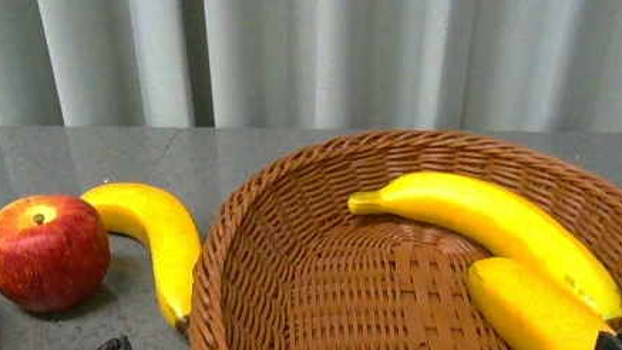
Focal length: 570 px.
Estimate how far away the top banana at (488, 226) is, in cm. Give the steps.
Actual size: about 16.0 cm
Edges: (389, 183), (614, 280)
Size in the image = sqrt((614 - 389)^2 + (280 - 183)^2) = 245 px
Depth = focal length * actual size / size in the image = 570 * 16.0 / 245 = 37.2 cm
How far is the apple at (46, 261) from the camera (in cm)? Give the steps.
Actual size: about 7.2 cm
Edges: (46, 195), (46, 310)
Size in the image = 310 - 195 = 115 px
Depth = focal length * actual size / size in the image = 570 * 7.2 / 115 = 35.7 cm
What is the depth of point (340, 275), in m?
0.373
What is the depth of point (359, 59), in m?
0.632
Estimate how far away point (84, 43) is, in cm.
61.4
